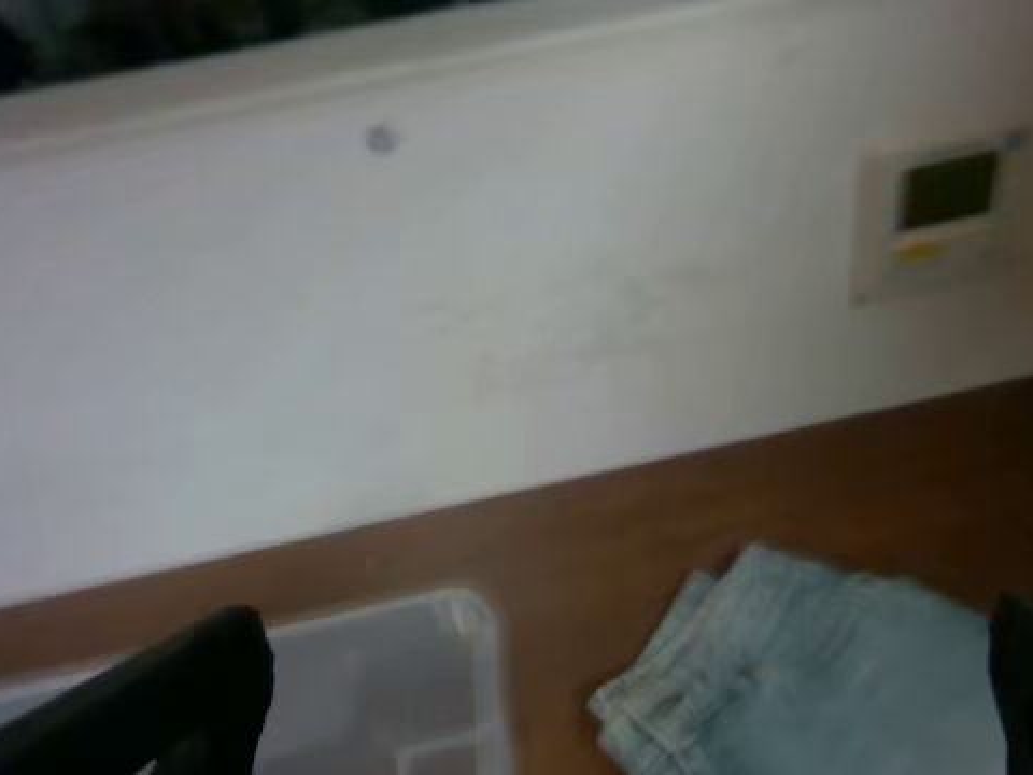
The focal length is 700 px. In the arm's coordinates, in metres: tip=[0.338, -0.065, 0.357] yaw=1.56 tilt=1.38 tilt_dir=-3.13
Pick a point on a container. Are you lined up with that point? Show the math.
Container: pixel (388, 709)
Going straight down, the gripper lands: below the picture
Gap right in the picture ≈ -0.179 m
Gap up in the picture ≈ 0.179 m
Picture right, in the arm's axes = (cos(yaw), sin(yaw)) = (cos(1.56), sin(1.56)) = (0.011, 1.000)
Picture up, in the arm's axes = (-sin(yaw), cos(yaw)) = (-1.000, 0.011)
Move = gap right · picture right + gap up · picture up = -0.179 · (0.011, 1.000) + 0.179 · (-1.000, 0.011) = (-0.181, -0.177) m
Target = tip + move = (0.338, -0.065) + (-0.181, -0.177) = (0.157, -0.242) m
Distance to move = √((-0.181)² + (-0.177)²) = 0.253 m
Lined up (within 0.02 m)? 0.253 ≥ 0.02, so no
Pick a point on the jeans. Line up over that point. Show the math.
Jeans: pixel (810, 674)
Going straight down, the gripper lands: below the picture
Gap right in the picture ≈ 0.087 m
Gap up in the picture ≈ 0.193 m
Picture right, in the arm's axes = (cos(yaw), sin(yaw)) = (cos(1.56), sin(1.56)) = (0.011, 1.000)
Picture up, in the arm's axes = (-sin(yaw), cos(yaw)) = (-1.000, 0.011)
Move = gap right · picture right + gap up · picture up = 0.087 · (0.011, 1.000) + 0.193 · (-1.000, 0.011) = (-0.192, 0.089) m
Target = tip + move = (0.338, -0.065) + (-0.192, 0.089) = (0.146, 0.024) m
Distance to move = √((-0.192)² + 0.089²) = 0.212 m
Lined up before the move (within 0.02 m)? 0.212 ≥ 0.02, so no
